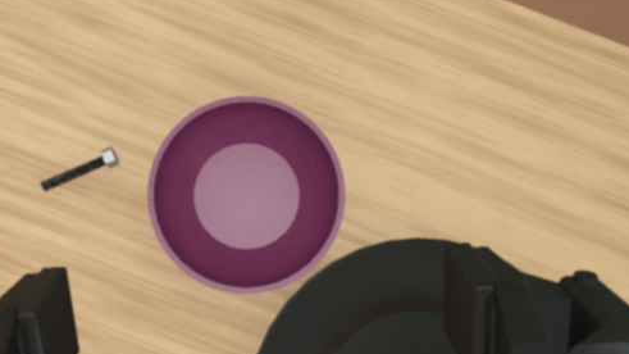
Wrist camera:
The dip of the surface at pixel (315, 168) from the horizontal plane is 52°.
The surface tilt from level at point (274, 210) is 0°.
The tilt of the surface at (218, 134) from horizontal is 46°.
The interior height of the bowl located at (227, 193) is 0.03m.
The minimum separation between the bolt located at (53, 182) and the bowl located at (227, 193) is 0.03m.
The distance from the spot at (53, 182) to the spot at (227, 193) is 0.09m.
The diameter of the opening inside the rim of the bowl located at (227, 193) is 0.09m.
